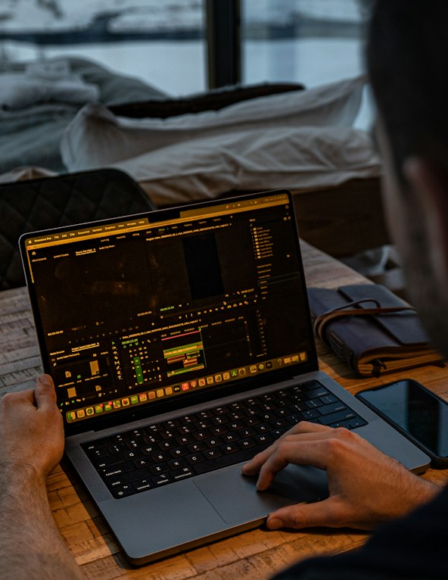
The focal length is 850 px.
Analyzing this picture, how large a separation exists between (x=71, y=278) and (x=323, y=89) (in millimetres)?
1617

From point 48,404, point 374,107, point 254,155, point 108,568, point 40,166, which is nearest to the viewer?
point 374,107

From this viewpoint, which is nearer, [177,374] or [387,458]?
[387,458]

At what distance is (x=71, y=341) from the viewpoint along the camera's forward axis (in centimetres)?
107

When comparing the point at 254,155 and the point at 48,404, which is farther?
the point at 254,155

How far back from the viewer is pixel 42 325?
1.06 m

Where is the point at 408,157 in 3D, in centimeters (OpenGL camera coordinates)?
(10, 7, -46)

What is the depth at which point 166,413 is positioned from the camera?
1.11 metres

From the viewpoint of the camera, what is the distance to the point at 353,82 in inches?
99.8

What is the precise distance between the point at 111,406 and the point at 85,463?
0.30ft

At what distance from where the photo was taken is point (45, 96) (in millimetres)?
3761

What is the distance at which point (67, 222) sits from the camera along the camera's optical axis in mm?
1801

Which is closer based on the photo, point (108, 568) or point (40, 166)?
point (108, 568)

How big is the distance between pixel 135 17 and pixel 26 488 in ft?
14.0

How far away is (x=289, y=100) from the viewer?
2.47 m

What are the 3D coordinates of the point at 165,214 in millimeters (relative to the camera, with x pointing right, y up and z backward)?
(-77, 99, -1118)

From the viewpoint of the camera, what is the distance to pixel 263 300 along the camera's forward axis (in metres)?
1.17

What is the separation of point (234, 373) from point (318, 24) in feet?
12.3

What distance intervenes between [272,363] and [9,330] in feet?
1.52

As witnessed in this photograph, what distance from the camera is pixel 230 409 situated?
1.11 m

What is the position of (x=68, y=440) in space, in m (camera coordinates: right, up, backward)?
(-0.19, -0.18, -1.05)

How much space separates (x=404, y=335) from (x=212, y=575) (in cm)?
52

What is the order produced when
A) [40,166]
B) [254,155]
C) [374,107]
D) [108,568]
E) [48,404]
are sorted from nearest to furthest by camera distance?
[374,107], [108,568], [48,404], [254,155], [40,166]
